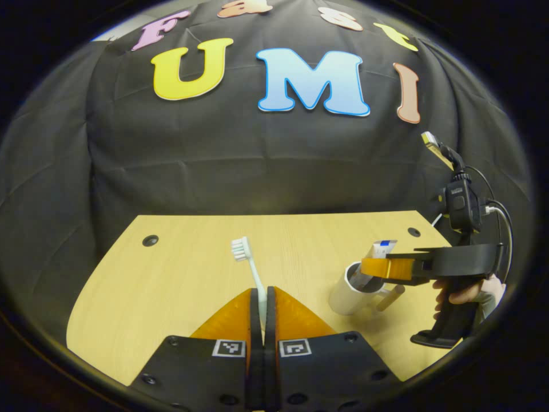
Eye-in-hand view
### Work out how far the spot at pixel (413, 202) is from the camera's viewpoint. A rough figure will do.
796 millimetres

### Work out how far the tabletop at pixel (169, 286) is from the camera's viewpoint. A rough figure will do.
344 millimetres

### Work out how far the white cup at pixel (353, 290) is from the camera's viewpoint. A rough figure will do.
268 millimetres

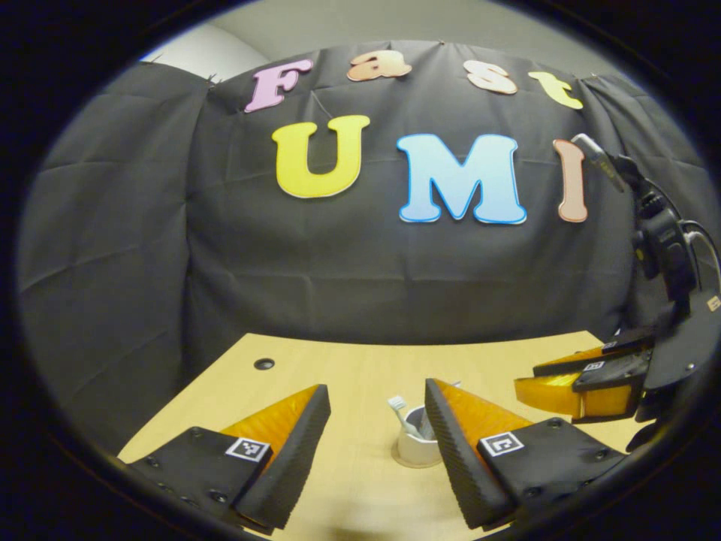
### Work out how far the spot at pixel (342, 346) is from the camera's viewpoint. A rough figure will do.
697 millimetres

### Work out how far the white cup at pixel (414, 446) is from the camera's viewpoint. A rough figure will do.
247 millimetres

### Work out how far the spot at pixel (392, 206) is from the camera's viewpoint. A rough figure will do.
709 millimetres

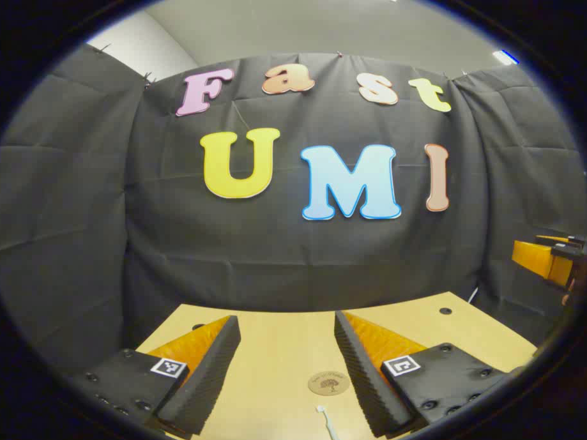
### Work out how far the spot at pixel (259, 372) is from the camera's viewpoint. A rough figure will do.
380 millimetres

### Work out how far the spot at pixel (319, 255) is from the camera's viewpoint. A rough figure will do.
805 millimetres

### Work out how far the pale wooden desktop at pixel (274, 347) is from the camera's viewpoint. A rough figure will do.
490 millimetres

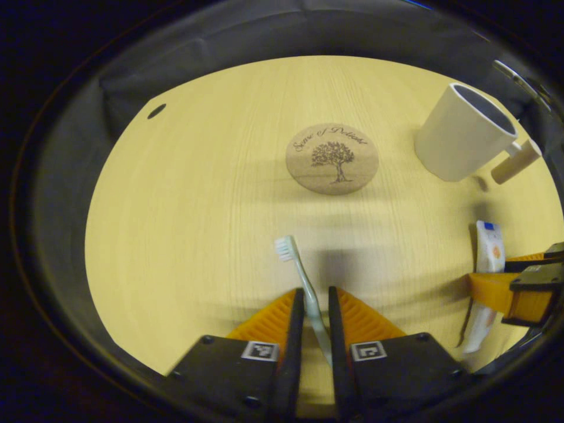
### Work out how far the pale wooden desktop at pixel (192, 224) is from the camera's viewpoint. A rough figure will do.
190 millimetres

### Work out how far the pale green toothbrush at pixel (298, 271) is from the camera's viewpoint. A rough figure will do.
149 millimetres

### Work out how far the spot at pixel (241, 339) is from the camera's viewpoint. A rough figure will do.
69 millimetres

